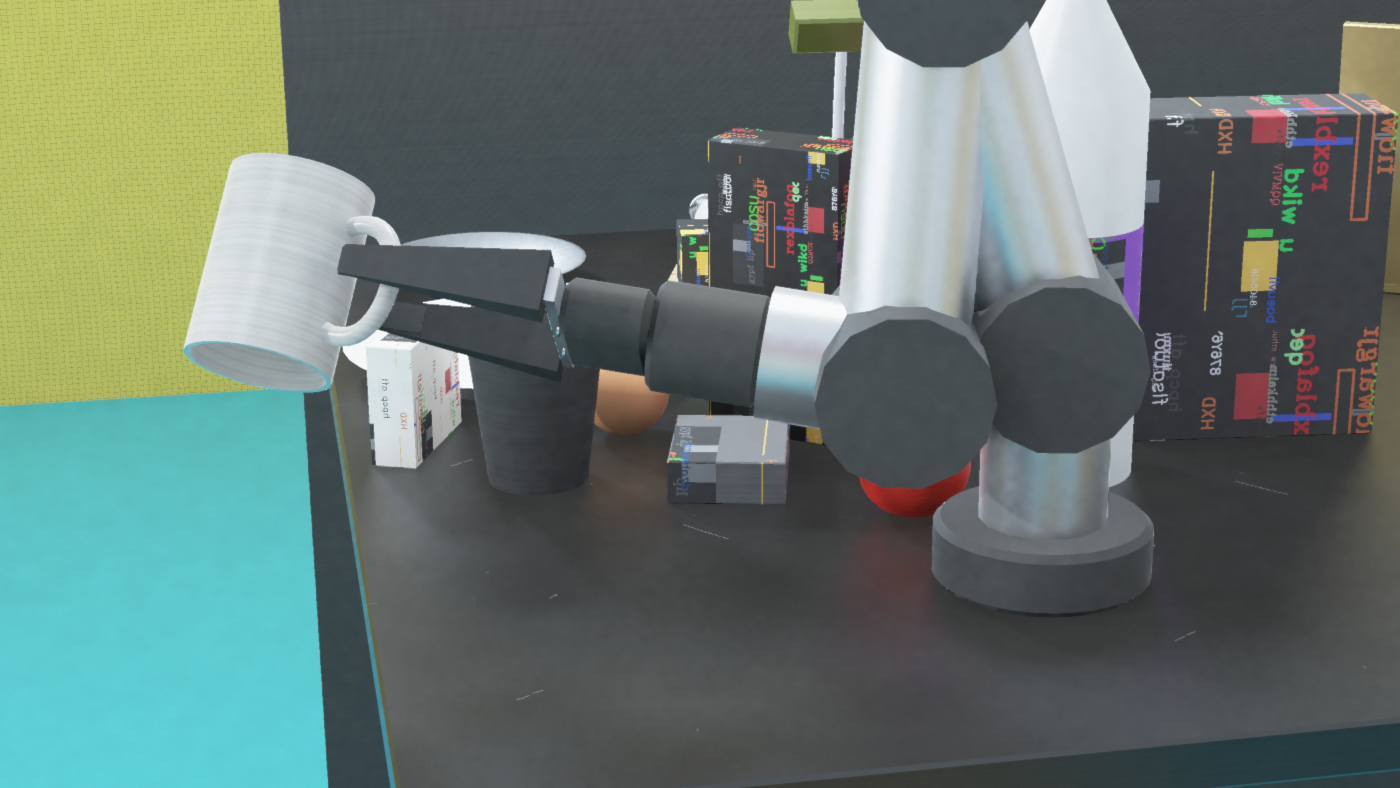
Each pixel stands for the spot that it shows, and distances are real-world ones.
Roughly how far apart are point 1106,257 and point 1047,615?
0.789 ft

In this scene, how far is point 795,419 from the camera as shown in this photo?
123.5 centimetres

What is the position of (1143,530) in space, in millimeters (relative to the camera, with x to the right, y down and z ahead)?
(234, 72, 1283)

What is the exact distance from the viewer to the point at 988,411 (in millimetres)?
1199

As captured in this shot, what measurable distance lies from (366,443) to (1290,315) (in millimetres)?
581

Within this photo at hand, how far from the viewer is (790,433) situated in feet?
5.008

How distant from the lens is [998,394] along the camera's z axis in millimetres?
1232

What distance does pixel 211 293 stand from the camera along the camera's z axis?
1239 mm

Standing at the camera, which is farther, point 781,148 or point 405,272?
point 781,148

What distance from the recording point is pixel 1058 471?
126.0 centimetres

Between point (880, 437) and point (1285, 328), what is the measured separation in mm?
410

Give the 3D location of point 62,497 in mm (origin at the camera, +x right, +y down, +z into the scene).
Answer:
(-970, 157, 3695)

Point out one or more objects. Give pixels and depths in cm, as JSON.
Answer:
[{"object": "mug", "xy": [284, 274], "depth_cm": 123.4}]

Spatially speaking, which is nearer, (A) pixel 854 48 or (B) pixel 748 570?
(B) pixel 748 570

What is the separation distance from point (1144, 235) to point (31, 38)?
2845 millimetres

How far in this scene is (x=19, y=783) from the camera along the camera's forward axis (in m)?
2.811

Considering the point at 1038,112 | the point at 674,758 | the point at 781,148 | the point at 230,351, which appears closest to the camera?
the point at 674,758

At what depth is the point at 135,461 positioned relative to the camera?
12.615 ft
